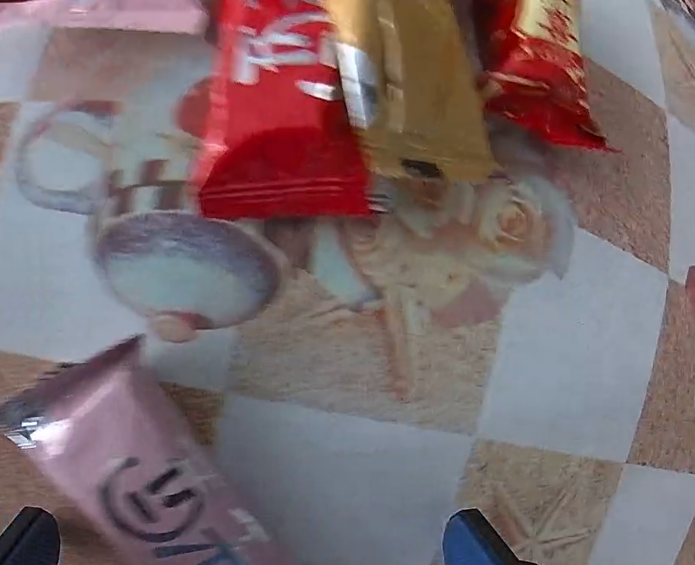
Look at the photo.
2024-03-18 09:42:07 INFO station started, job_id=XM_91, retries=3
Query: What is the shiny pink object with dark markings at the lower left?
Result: A pink wrapped snack packet
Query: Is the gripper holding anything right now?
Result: No, the gripper doesn't appear to be holding anything.
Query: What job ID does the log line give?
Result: The job ID is XM_91.
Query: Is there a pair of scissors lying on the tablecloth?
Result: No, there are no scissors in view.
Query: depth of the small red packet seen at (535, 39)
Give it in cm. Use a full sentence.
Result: The small red packet seen at (535, 39) appears at a camera distance of 9.7 centimetres.
